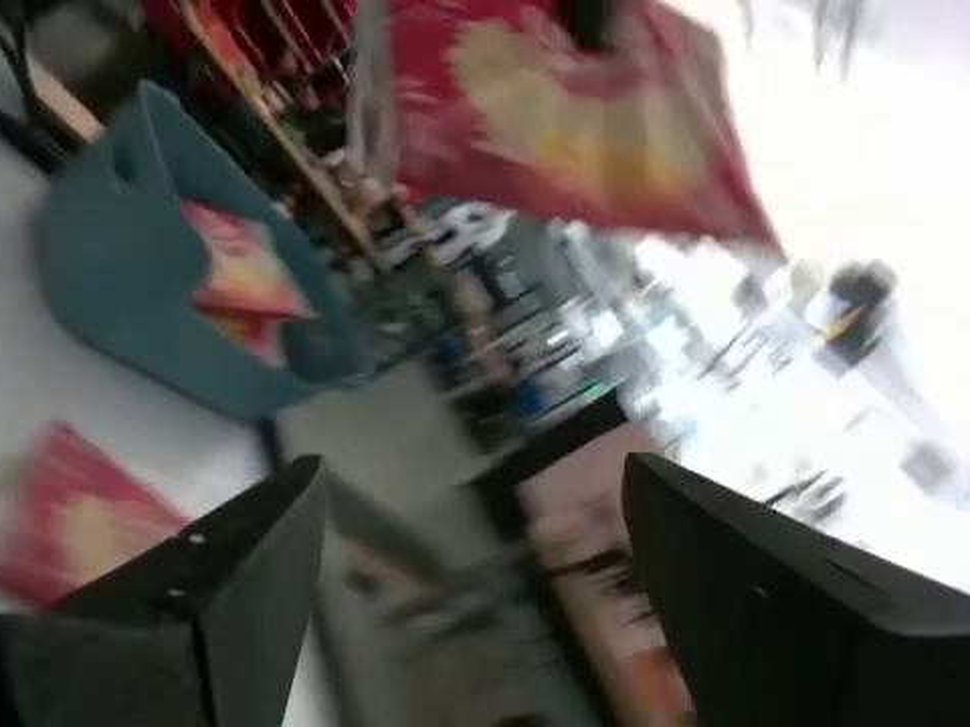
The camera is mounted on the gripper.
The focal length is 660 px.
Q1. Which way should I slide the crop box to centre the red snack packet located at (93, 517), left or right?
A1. left

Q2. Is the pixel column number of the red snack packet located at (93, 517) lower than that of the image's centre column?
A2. yes

